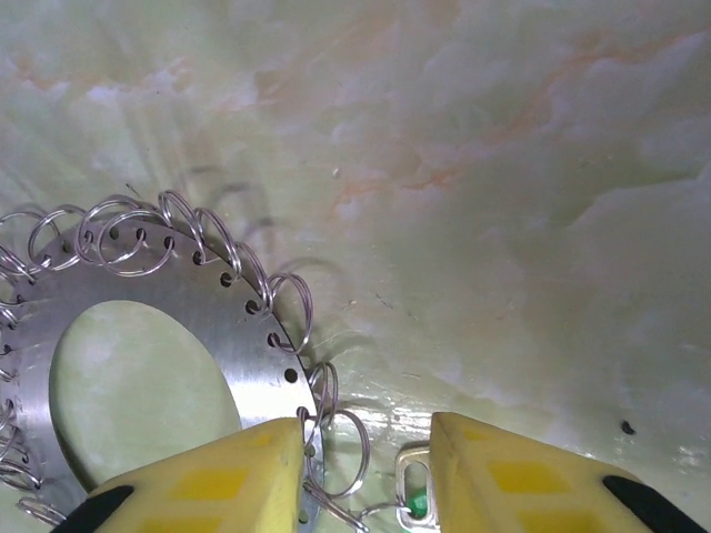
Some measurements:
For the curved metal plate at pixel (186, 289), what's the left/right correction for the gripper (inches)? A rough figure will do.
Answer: Around 2 in left.
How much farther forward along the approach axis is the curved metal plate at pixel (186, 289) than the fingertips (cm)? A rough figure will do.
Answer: Approx. 5 cm.
